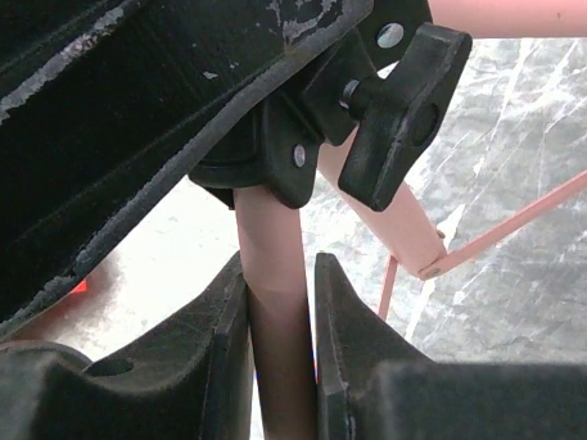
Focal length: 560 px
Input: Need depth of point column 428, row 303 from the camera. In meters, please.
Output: 0.286m
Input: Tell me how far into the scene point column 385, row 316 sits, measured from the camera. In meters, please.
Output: 0.292m
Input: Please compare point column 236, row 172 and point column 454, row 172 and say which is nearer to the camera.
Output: Point column 236, row 172
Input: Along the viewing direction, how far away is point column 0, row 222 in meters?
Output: 0.081m
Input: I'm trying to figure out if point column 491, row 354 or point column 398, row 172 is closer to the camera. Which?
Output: Point column 398, row 172
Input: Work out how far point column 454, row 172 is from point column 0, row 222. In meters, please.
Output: 0.263m
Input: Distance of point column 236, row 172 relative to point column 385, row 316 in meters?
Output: 0.211m
